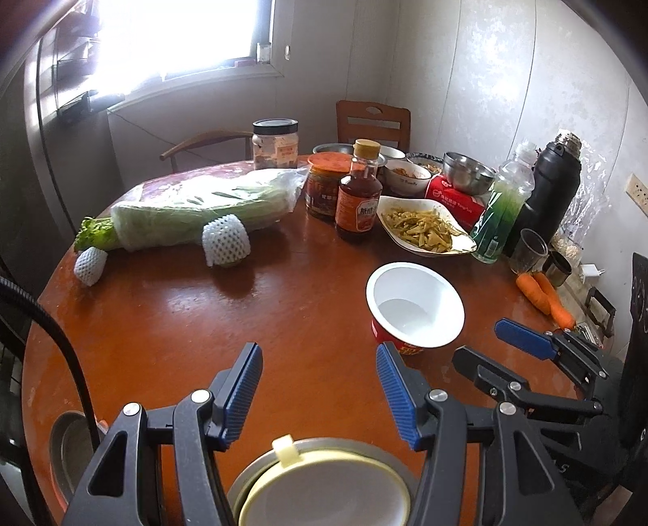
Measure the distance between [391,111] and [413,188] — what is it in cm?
88.8

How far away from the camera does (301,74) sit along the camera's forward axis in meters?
0.927

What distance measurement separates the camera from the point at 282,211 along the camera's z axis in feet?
1.122

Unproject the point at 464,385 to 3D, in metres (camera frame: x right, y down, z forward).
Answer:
(0.159, 0.115, 0.227)

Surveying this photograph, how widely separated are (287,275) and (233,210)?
0.380 ft

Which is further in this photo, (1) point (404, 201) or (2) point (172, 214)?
(1) point (404, 201)

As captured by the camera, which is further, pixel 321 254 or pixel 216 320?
pixel 321 254

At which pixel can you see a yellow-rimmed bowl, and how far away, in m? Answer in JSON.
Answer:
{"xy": [324, 490], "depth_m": 0.110}

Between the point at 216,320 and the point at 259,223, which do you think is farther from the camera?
the point at 259,223

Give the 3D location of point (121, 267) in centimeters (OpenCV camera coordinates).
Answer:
(-32.0, -2.5, 30.2)

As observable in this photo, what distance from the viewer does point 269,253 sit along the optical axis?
0.344 meters

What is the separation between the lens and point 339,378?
23.2 cm

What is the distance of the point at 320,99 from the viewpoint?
106.2 cm

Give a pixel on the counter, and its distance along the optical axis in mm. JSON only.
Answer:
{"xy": [195, 324], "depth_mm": 256}

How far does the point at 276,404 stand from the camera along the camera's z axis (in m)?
0.208

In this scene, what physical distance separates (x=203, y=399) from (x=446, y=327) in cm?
24.2

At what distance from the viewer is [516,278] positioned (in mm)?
336

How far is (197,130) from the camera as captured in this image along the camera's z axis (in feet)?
3.133

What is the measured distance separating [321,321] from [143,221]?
0.285 metres
